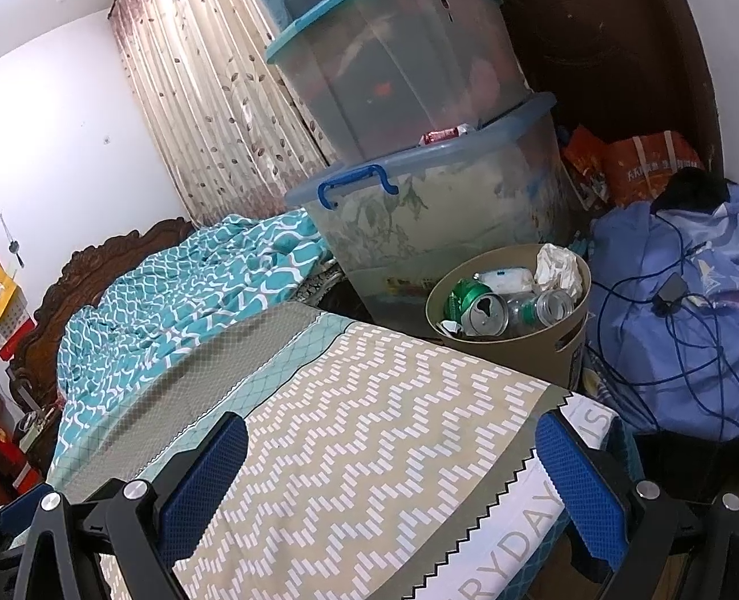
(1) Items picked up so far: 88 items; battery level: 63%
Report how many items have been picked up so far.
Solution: So far, 88 items have been picked up.
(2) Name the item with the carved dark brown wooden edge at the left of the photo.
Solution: A bed headboard
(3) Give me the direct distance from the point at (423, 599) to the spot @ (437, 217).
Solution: 49.3 cm
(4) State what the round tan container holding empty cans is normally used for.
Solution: It is normally used for holding rubbish until it is thrown away.
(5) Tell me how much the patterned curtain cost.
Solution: Can't tell from the photo
